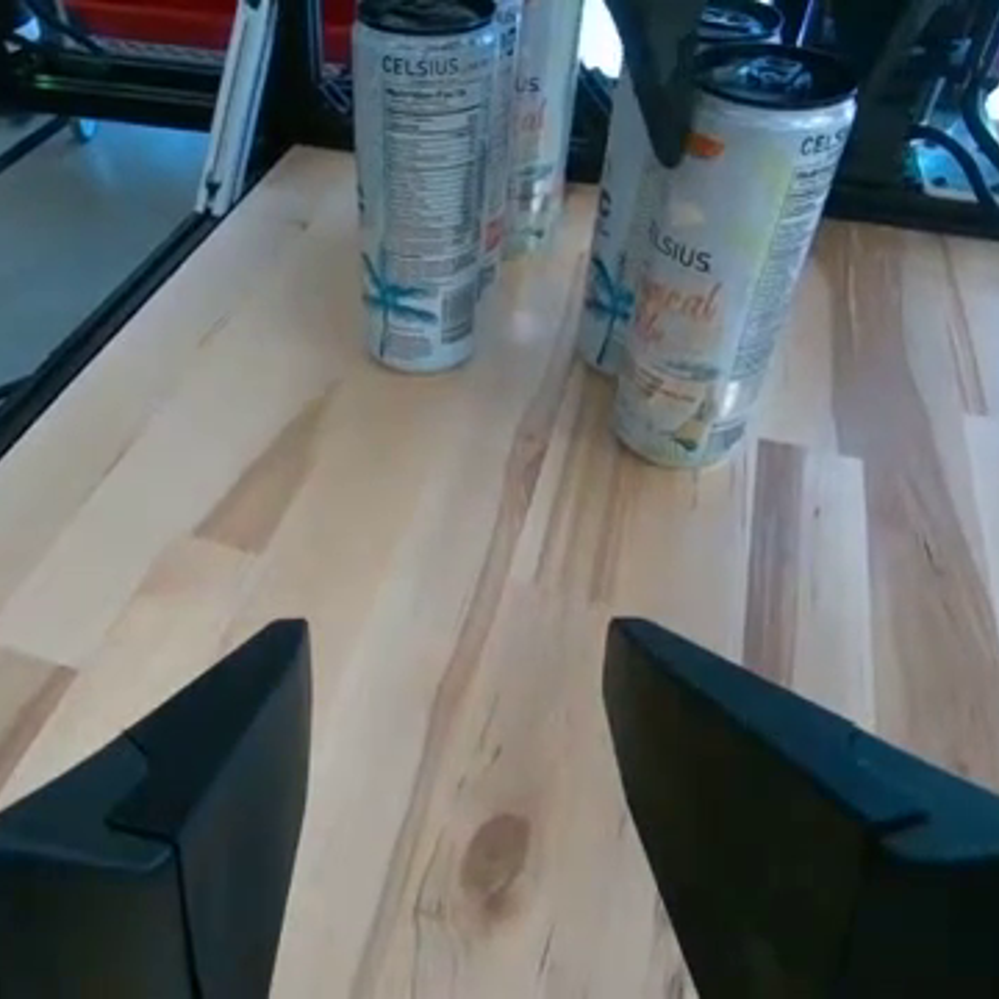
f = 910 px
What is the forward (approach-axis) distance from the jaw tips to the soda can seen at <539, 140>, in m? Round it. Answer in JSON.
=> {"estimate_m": 0.39}
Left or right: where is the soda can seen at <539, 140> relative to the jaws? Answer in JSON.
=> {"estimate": "right"}
